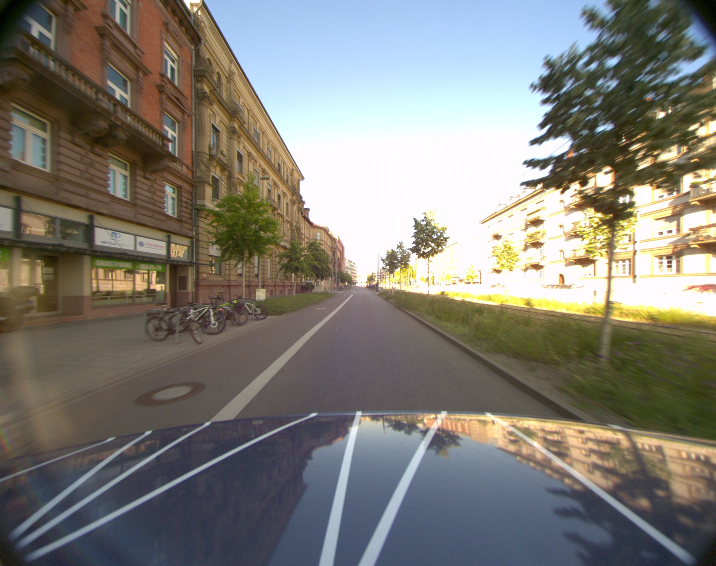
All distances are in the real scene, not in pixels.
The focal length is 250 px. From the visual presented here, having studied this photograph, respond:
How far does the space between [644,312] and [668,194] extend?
1052 centimetres

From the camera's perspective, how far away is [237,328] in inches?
363

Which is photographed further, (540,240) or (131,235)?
(540,240)

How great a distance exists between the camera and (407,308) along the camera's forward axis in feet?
44.8

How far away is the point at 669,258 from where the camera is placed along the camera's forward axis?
22.4 m

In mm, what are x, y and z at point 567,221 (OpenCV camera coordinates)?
(25733, -7950, 31052)

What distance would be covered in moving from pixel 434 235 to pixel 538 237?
31326 millimetres

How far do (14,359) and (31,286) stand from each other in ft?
18.3

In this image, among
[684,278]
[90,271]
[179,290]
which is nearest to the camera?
[90,271]

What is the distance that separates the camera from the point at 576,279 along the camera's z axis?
29.6m

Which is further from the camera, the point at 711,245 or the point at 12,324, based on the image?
the point at 711,245

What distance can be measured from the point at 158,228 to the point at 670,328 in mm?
22587

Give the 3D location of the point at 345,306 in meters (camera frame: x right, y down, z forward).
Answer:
(-1.08, 1.57, 19.32)

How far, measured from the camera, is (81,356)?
566cm

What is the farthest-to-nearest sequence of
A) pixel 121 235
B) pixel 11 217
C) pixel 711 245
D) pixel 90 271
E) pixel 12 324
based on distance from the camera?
pixel 711 245, pixel 121 235, pixel 90 271, pixel 11 217, pixel 12 324

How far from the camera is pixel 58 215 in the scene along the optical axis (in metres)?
8.84

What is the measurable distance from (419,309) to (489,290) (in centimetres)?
1776

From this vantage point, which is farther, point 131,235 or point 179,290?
point 179,290

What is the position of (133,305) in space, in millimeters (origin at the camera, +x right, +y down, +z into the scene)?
(-10494, 924, 11677)

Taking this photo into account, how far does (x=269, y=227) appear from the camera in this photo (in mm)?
13519

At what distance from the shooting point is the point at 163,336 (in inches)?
255

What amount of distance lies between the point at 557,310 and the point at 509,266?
29.1 ft

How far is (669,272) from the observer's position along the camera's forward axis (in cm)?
2086
